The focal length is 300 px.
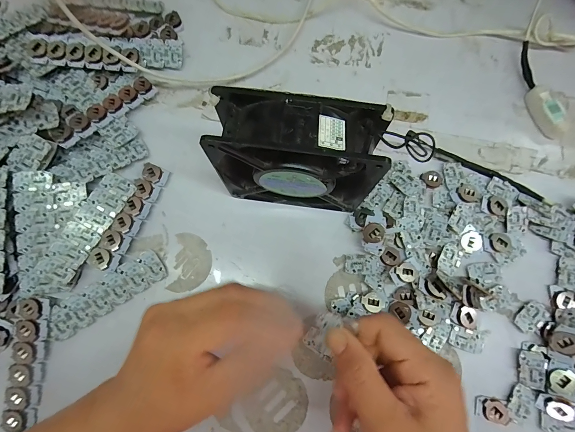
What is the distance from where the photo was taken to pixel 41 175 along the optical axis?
0.269 m

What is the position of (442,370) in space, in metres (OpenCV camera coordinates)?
(0.090, 0.090, 0.173)

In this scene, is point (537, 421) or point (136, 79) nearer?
point (537, 421)

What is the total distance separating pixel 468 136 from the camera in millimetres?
310

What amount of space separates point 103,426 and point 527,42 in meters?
0.502

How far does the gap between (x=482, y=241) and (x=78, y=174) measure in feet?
1.267

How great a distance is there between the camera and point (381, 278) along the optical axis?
0.271m

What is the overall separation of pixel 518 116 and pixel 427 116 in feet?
0.316

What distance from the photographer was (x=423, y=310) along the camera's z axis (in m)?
0.258

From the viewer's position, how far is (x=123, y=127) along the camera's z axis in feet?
0.990

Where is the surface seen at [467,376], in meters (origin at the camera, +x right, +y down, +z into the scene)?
(0.155, 0.137, 0.256)

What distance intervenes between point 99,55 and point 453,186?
38.3 centimetres

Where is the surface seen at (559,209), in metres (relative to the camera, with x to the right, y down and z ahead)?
(0.261, -0.006, 0.285)

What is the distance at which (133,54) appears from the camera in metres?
0.310

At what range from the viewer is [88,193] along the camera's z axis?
10.91 inches

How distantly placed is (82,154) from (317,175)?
242mm

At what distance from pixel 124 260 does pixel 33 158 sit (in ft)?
0.406

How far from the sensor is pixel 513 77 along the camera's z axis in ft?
1.070

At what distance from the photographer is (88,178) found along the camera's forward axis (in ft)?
0.934

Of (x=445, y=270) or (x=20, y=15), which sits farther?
(x=20, y=15)
